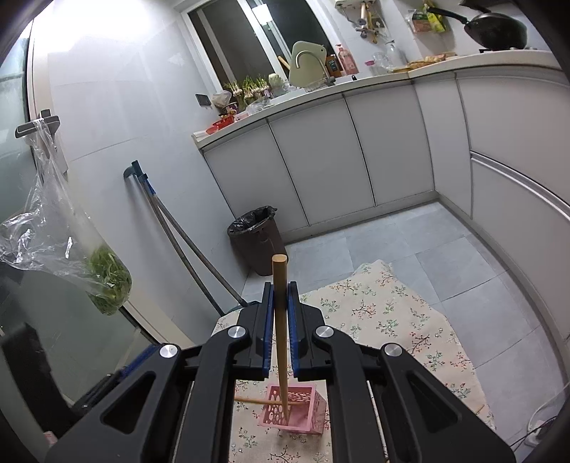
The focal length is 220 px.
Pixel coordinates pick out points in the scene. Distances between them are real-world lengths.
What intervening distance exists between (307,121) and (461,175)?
2.601 ft

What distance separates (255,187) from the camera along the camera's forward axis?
1191mm

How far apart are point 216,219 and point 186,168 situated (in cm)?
30.7

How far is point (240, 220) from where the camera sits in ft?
3.983

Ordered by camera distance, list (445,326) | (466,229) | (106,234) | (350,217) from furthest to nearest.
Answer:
(350,217) > (466,229) > (106,234) > (445,326)

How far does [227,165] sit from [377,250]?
2.961 feet

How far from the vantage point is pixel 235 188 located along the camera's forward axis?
1.204 meters

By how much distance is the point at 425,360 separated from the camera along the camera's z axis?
0.288m

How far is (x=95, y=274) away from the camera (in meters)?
0.241

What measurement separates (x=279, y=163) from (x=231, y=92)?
0.900 meters

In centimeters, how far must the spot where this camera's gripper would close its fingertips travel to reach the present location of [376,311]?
39.2

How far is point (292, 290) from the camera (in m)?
0.113

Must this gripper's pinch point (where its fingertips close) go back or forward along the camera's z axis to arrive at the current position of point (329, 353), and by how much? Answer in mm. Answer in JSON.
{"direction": "back", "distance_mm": 58}

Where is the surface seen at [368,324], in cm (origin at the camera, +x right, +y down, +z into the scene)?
(18.5, 18.9, 41.3)

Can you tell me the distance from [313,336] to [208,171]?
120.1 cm

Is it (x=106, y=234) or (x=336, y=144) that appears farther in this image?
(x=336, y=144)

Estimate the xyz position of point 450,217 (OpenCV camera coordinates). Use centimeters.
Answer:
(92.3, -9.7, 92.9)

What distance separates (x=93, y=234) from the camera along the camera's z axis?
266 mm

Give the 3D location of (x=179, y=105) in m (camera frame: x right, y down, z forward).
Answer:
(-0.568, -0.727, 0.970)

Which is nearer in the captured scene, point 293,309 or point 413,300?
point 293,309

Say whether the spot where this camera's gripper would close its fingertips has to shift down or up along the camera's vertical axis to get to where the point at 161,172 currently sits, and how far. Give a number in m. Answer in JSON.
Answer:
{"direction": "up", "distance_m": 0.292}

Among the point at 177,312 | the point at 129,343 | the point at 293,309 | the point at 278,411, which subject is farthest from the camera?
the point at 177,312

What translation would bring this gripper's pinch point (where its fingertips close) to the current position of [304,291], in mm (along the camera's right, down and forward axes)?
(105, 219, 854)

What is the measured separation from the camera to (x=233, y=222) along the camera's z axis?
3.941 feet

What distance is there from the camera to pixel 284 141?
3.419 ft

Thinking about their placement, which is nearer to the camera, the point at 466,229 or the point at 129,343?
the point at 129,343

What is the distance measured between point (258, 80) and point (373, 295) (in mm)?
1664
